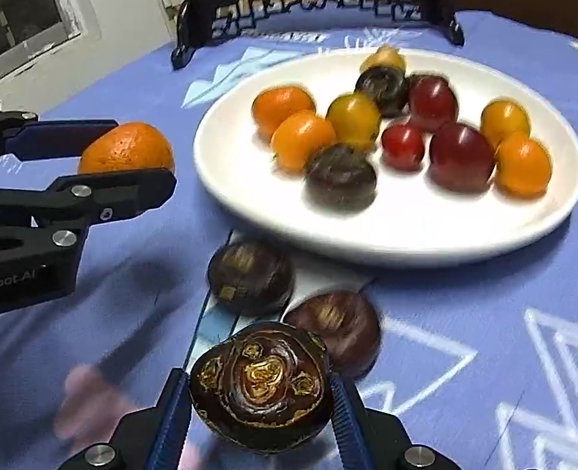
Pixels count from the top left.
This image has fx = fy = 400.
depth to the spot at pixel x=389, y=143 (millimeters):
236
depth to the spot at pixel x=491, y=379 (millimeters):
145
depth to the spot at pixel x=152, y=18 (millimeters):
1322
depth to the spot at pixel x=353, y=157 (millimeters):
219
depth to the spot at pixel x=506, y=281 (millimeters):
178
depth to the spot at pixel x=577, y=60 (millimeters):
397
